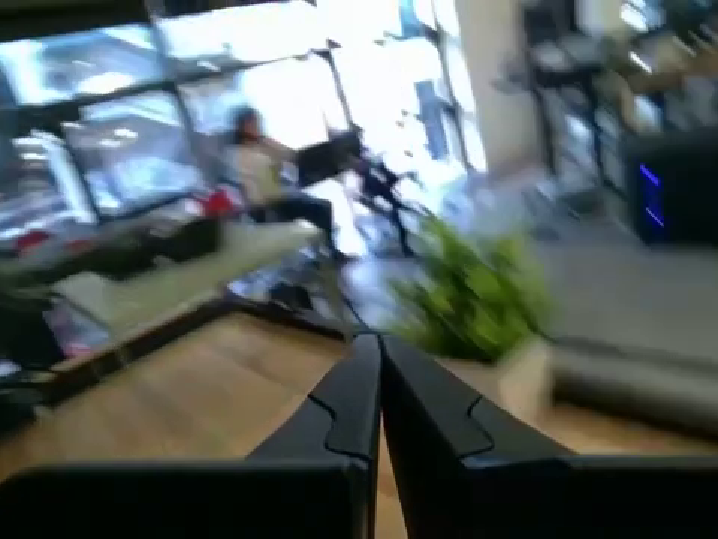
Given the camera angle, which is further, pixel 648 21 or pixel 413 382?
pixel 648 21

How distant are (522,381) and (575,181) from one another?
360.4cm

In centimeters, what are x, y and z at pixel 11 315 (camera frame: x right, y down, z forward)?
(-35.8, 4.7, 48.0)

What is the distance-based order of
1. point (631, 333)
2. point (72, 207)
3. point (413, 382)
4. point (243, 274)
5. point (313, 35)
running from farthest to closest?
1. point (313, 35)
2. point (72, 207)
3. point (631, 333)
4. point (243, 274)
5. point (413, 382)

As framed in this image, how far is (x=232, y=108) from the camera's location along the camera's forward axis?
355.0 centimetres

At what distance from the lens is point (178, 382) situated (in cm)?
61.2

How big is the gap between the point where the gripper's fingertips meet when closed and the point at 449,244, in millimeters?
224

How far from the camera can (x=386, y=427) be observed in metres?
0.091

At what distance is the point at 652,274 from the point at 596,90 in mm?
1473

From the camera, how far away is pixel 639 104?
9.591 ft

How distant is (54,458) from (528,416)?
490 mm

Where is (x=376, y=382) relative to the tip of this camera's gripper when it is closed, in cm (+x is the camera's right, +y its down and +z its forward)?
(-0.3, 0.0, -2.9)

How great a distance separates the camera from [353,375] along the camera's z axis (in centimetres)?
8.2

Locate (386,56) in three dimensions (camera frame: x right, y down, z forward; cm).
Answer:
(22.0, -172.9, 393.5)

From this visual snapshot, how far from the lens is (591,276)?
249.3 centimetres

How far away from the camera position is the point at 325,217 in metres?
2.992

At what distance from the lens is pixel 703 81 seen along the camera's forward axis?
263.8 centimetres

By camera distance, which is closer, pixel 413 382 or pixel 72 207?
pixel 413 382

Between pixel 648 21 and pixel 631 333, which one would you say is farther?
pixel 648 21

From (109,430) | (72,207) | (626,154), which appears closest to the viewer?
(109,430)

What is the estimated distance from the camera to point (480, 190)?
4.440 meters

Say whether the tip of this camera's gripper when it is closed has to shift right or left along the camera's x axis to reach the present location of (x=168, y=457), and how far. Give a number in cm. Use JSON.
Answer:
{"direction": "left", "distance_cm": 19.0}

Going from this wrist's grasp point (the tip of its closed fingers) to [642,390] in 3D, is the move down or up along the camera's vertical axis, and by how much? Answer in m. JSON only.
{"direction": "down", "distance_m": 0.068}

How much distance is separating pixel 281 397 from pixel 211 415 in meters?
0.080

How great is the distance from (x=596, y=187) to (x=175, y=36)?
3.124 metres

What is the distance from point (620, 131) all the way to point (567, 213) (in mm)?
640

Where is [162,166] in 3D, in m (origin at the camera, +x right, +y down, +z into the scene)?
(-1.408, -0.733, 3.401)
